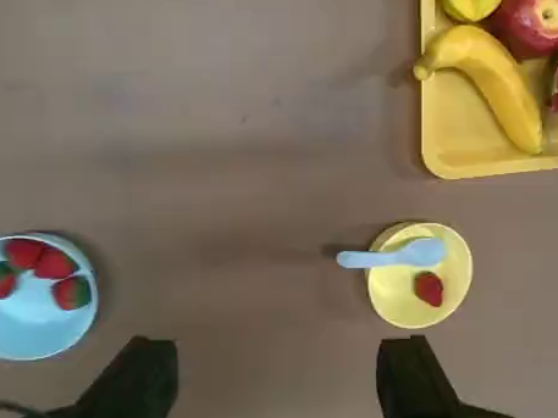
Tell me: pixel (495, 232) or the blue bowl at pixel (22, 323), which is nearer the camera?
blue bowl at pixel (22, 323)
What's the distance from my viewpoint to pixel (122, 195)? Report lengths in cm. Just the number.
47.0
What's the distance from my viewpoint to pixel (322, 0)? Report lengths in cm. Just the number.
45.4
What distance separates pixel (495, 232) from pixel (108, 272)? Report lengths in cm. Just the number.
43.5
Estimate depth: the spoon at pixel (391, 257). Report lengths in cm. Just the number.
48.4
